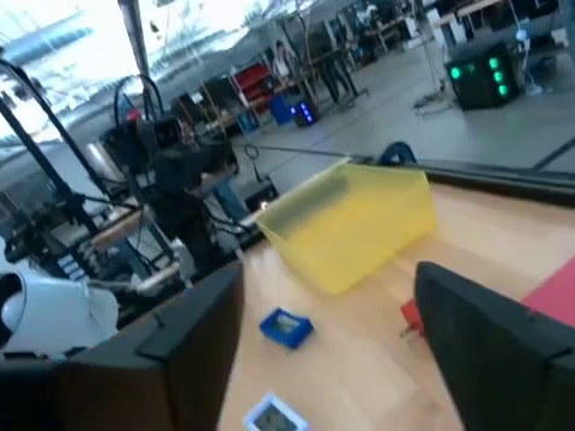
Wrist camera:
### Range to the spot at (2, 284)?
56cm

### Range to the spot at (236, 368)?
44cm

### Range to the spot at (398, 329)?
36cm

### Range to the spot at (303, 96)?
487cm

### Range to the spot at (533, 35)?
291cm

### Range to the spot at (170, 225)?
68cm

